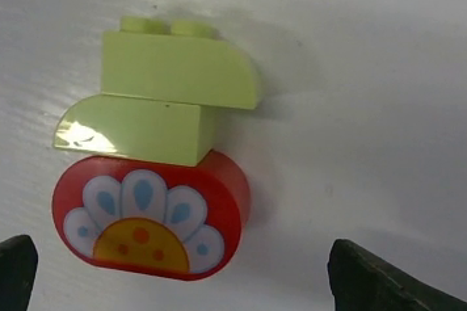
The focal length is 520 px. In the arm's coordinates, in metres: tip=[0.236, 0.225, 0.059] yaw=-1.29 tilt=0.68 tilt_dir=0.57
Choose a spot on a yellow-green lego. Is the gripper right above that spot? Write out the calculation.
Yellow-green lego: at (154, 130)
Spot straight below the gripper: (192, 233)
Error right in the image ≈ -0.011 m
Error up in the image ≈ 0.032 m
Image right, in the arm's axes = (cos(yaw), sin(yaw)) = (cos(-1.29), sin(-1.29)) = (0.277, -0.961)
Image up, in the arm's axes = (-sin(yaw), cos(yaw)) = (0.961, 0.277)
Move = error right × image right + error up × image up = -0.011 × (0.277, -0.961) + 0.032 × (0.961, 0.277) = (0.028, 0.019) m
New position = tip + move = (0.236, 0.225) + (0.028, 0.019) = (0.264, 0.244) m
Length of the move = √(0.028² + 0.019²) = 0.034 m
Lined up (within 0.02 m)? 0.034 ≥ 0.02, so no
